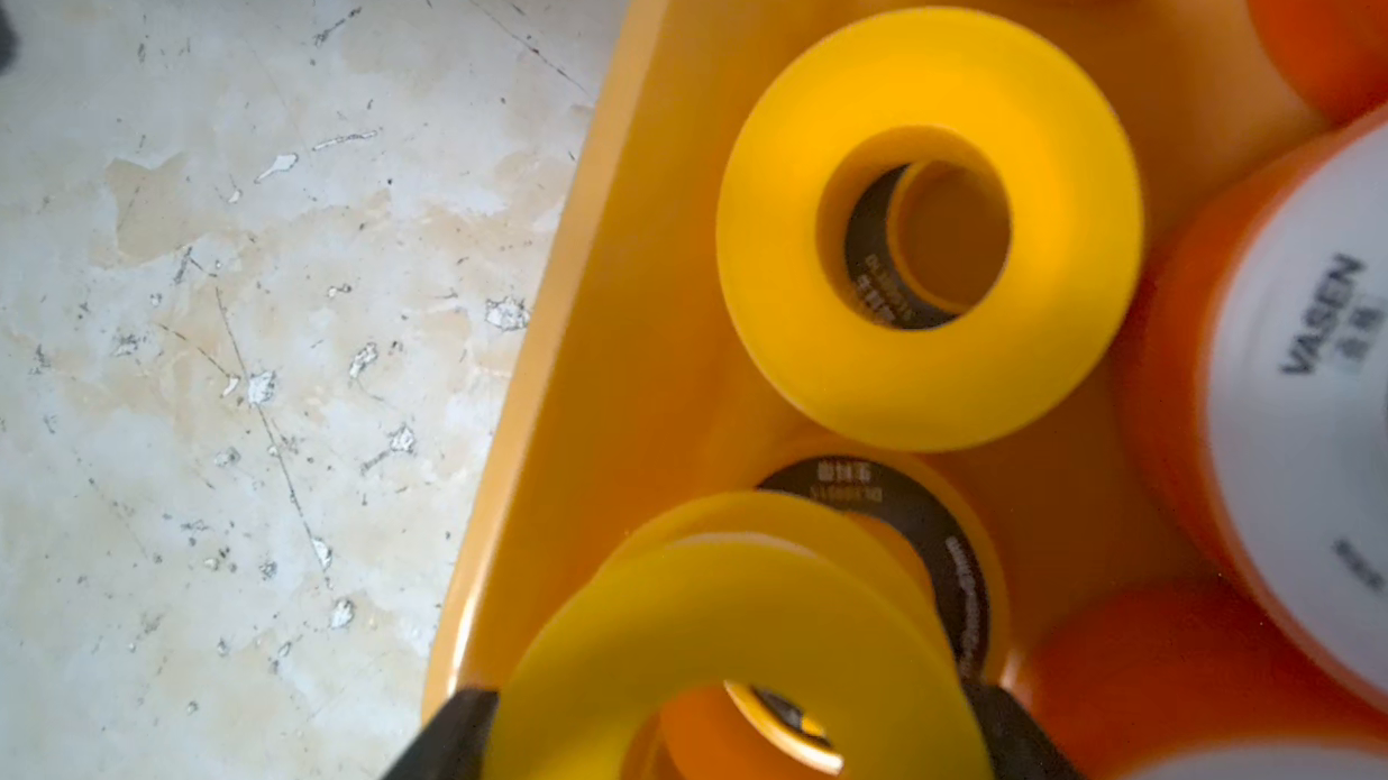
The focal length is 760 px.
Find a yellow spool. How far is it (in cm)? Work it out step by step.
Location: (924, 84)
Opposite edges: (717, 230), (1142, 230)
Span in the image = 1142 - 717 = 425 px
Physical span: about 5.5 cm
Depth = focal length * physical span / span in the image = 760 * 5.5 / 425 = 9.8 cm
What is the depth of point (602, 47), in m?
0.172
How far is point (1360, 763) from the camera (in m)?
0.079
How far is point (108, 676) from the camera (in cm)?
20.7
